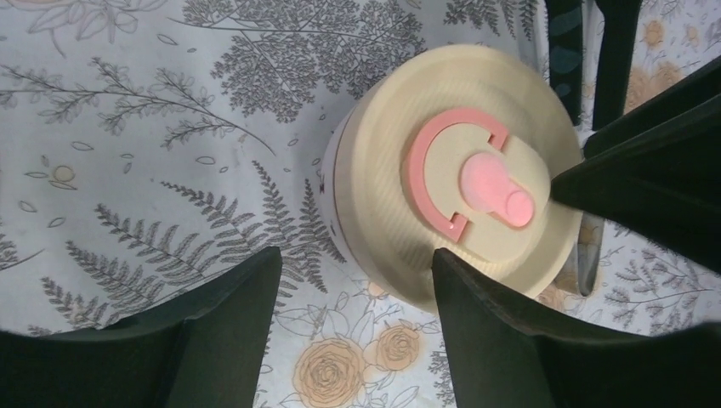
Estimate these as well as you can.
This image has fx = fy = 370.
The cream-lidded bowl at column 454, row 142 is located 0.060m from the end effector's fingertips.
